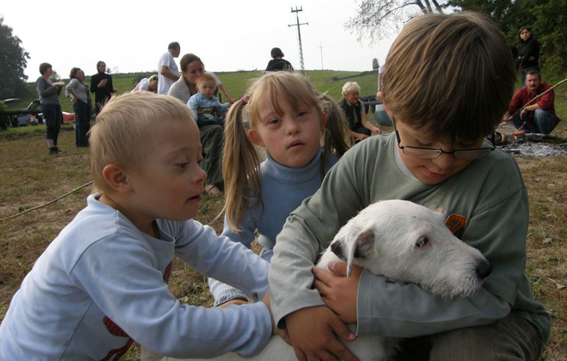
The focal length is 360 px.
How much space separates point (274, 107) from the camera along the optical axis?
8.29 ft

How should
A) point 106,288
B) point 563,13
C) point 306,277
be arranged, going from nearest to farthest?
point 106,288 < point 306,277 < point 563,13

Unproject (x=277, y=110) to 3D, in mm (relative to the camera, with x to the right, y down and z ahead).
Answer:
(-45, -486, 2533)

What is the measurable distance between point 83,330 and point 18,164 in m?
11.7

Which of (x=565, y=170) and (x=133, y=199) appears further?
(x=565, y=170)

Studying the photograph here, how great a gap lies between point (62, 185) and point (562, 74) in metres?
25.5

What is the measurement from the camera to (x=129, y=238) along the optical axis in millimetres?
1526

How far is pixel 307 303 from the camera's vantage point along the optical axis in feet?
5.17

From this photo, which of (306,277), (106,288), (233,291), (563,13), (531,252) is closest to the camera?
(106,288)

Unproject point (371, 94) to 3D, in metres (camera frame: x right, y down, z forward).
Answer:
(4.74, -4.63, 19.52)

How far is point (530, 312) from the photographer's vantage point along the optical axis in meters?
1.69

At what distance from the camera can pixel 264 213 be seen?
276 centimetres

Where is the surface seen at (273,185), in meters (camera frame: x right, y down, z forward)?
(-0.07, 0.04, 2.75)

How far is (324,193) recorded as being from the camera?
204 centimetres

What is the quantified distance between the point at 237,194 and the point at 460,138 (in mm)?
1611

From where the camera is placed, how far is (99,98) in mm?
14141

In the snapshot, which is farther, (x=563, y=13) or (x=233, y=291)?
(x=563, y=13)

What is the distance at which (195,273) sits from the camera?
355 centimetres

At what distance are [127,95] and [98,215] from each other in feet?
2.21

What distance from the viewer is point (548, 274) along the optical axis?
118 inches

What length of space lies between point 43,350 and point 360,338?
4.45ft

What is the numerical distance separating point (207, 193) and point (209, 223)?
132 centimetres

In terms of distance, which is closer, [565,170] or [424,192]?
[424,192]
